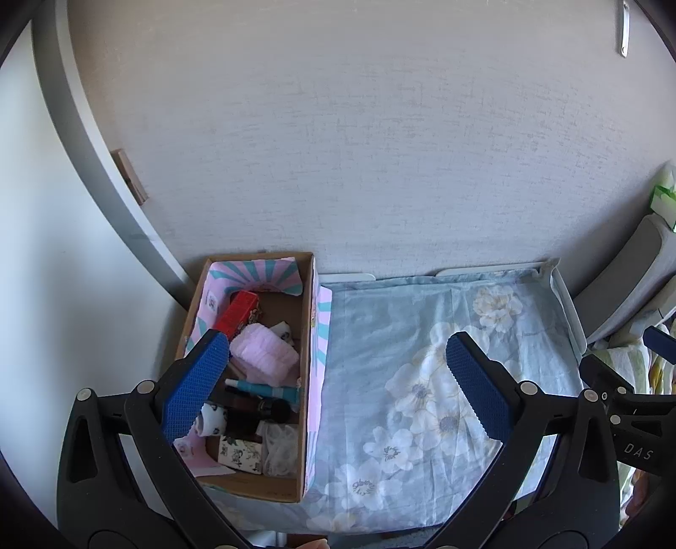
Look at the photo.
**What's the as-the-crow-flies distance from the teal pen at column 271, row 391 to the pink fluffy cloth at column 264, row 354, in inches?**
I'd say 2.0 in.

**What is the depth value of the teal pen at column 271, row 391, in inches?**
It's 12.1 in away.

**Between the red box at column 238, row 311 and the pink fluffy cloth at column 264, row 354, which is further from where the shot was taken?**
The red box is further.

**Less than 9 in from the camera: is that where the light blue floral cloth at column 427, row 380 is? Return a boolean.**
False

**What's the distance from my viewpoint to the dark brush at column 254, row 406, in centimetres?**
About 30.6 cm.

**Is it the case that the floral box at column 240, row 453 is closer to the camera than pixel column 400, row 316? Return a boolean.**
True

